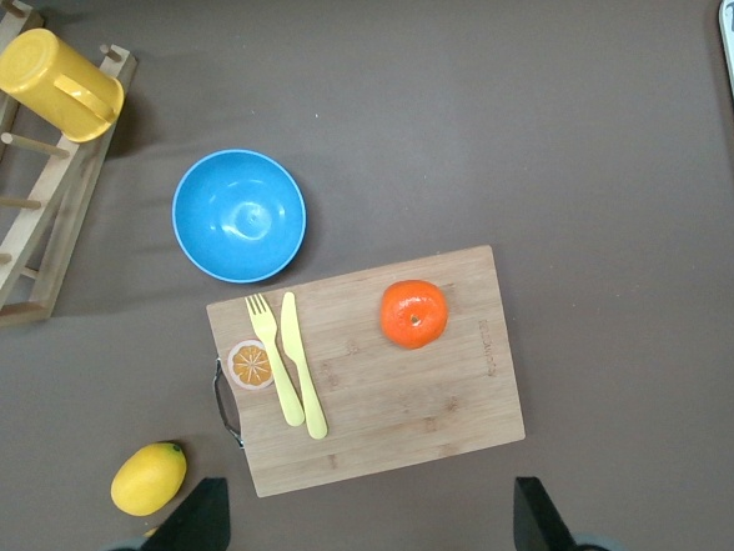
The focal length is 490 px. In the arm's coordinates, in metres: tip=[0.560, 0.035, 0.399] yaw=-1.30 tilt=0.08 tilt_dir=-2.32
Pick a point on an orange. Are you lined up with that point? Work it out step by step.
Orange: at (415, 312)
Spot straight below the gripper: (379, 313)
Gap right in the picture ~ 0.037 m
Gap up in the picture ~ 0.001 m
Picture right, in the arm's axes = (cos(yaw), sin(yaw)) = (cos(-1.30), sin(-1.30)) = (0.267, -0.964)
Picture up, in the arm's axes = (-sin(yaw), cos(yaw)) = (0.964, 0.267)
Move = gap right * picture right + gap up * picture up = 0.037 * (0.267, -0.964) + 0.001 * (0.964, 0.267) = (0.011, -0.035) m
New position = tip + move = (0.560, 0.035) + (0.011, -0.035) = (0.571, 0.000) m
Distance to move = sqrt(0.011**2 + (-0.035)**2) = 0.037 m
Lined up (within 0.02 m)? 0.037 >= 0.02, so no
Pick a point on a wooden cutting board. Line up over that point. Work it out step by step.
Wooden cutting board: at (401, 406)
Spot straight below the gripper: (379, 313)
Gap right in the picture ~ 0.021 m
Gap up in the picture ~ -0.118 m
Picture right, in the arm's axes = (cos(yaw), sin(yaw)) = (cos(-1.30), sin(-1.30)) = (0.267, -0.964)
Picture up, in the arm's axes = (-sin(yaw), cos(yaw)) = (0.964, 0.267)
Move = gap right * picture right + gap up * picture up = 0.021 * (0.267, -0.964) + (-0.118) * (0.964, 0.267) = (-0.108, -0.052) m
New position = tip + move = (0.560, 0.035) + (-0.108, -0.052) = (0.452, -0.017) m
Distance to move = sqrt((-0.108)**2 + (-0.052)**2) = 0.120 m
Lined up before the move (within 0.02 m)? 0.120 >= 0.02, so no
